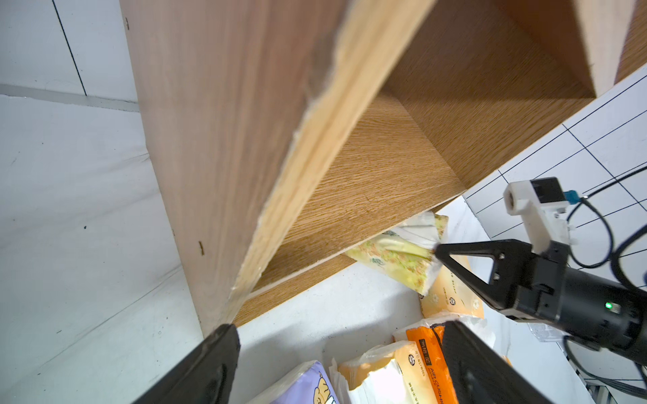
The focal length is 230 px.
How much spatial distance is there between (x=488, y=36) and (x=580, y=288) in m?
0.241

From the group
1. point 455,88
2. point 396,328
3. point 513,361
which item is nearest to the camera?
point 455,88

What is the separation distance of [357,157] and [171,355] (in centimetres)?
25.3

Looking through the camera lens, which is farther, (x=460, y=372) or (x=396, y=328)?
(x=396, y=328)

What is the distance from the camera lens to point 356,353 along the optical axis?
297 mm

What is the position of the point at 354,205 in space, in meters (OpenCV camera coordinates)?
(0.019, 0.002, 0.193)

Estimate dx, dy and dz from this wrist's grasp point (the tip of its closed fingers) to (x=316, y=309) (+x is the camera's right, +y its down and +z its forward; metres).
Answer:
(-0.021, 0.082, 0.207)

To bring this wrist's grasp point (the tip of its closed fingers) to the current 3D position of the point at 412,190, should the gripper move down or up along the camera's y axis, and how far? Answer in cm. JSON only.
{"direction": "up", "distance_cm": 6.3}

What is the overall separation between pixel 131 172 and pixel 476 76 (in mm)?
428

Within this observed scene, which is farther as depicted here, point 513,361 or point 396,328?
point 513,361

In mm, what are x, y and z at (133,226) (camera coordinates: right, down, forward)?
(-223, 25, 255)

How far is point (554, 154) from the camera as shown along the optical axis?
1.886 feet

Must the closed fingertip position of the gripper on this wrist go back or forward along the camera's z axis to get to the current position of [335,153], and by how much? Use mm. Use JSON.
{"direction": "back", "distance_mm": 46}

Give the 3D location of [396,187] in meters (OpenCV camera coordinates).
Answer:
(0.067, -0.014, 0.234)

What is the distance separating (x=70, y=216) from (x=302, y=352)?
28.2cm

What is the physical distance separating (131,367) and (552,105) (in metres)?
0.450

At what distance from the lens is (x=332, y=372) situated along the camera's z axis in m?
0.254

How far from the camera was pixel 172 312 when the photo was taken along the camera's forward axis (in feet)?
0.762

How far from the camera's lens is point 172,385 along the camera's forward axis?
0.064 metres

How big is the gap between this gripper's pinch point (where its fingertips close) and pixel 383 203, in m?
0.136

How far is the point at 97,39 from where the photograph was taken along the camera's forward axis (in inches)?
11.17

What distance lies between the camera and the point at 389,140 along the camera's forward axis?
10.79 inches

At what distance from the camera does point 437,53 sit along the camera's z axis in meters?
0.286

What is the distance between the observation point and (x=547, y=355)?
1.605ft

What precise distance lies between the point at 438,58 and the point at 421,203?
0.592ft

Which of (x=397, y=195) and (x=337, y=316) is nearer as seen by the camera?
(x=397, y=195)

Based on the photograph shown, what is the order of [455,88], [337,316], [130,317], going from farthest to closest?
[337,316] → [455,88] → [130,317]
